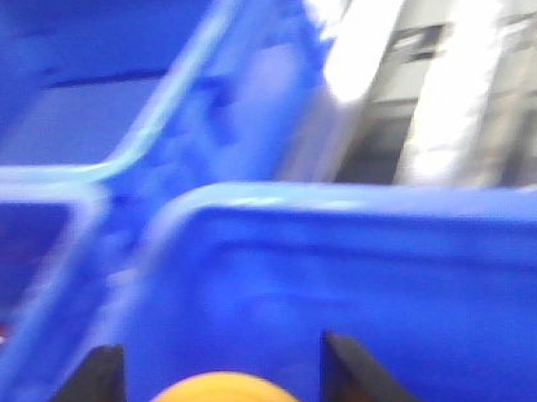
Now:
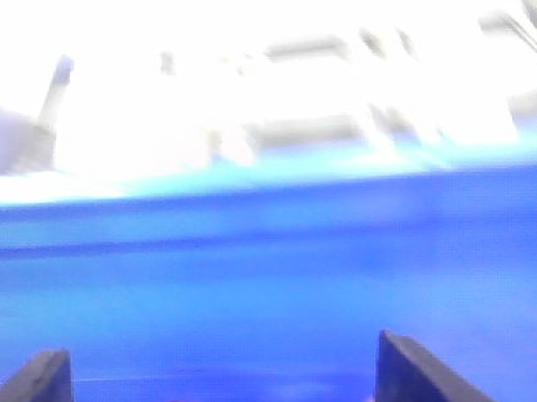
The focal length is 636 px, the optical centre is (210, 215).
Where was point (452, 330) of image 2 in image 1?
out of view
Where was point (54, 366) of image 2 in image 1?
on the gripper
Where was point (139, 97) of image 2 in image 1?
[475, 73]
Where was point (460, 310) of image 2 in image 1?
out of view
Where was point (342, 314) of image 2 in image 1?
out of view
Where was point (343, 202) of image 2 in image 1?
out of view
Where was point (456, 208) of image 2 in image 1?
out of view
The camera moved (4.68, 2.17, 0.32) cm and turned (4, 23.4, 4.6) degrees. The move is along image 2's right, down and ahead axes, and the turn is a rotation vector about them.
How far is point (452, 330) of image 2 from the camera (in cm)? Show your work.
Match in image 1: out of view, so can't triangulate
Depth: about 32.3 cm
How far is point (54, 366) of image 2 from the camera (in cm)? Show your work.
Match in image 1: it moves with the camera, so can't triangulate
Depth: about 10.3 cm
